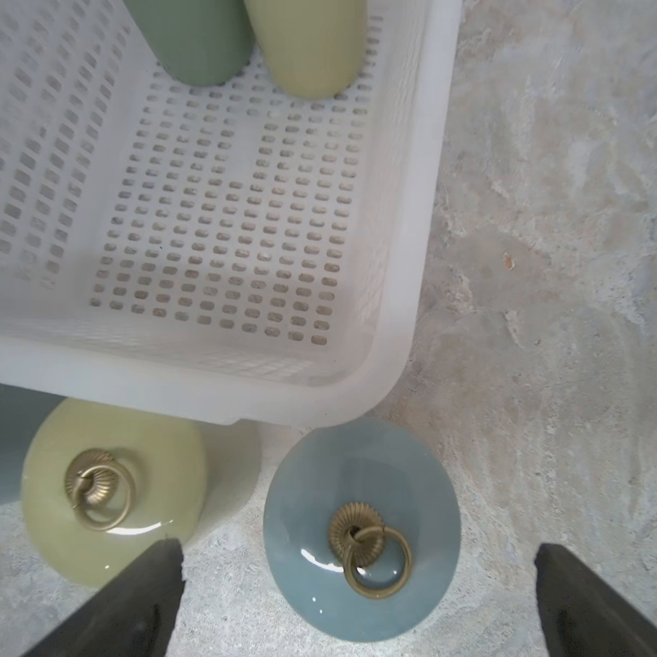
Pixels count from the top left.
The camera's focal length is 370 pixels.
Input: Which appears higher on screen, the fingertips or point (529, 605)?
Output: The fingertips
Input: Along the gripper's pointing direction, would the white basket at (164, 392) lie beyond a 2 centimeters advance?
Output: Yes
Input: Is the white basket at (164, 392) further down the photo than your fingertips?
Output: No
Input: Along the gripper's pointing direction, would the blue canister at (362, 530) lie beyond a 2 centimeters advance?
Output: Yes
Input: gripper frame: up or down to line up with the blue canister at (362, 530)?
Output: Down
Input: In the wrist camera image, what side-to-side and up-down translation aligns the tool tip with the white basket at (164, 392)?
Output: Left by 7.6 centimeters and up by 0.9 centimeters
